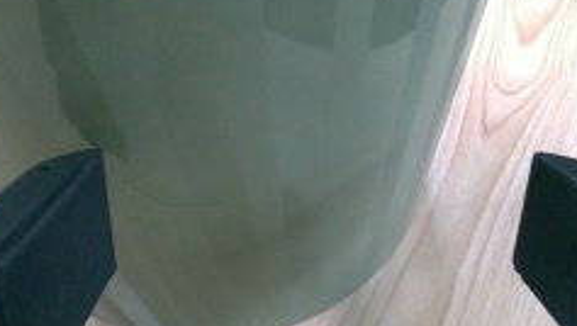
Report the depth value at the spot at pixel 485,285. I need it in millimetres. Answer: Approx. 181 mm
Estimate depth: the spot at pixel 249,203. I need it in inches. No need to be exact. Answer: Approx. 5 in
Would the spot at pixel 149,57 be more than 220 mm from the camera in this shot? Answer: No
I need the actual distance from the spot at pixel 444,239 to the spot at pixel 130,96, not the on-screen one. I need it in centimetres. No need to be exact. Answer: Approx. 14 cm
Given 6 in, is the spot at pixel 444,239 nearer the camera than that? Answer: No
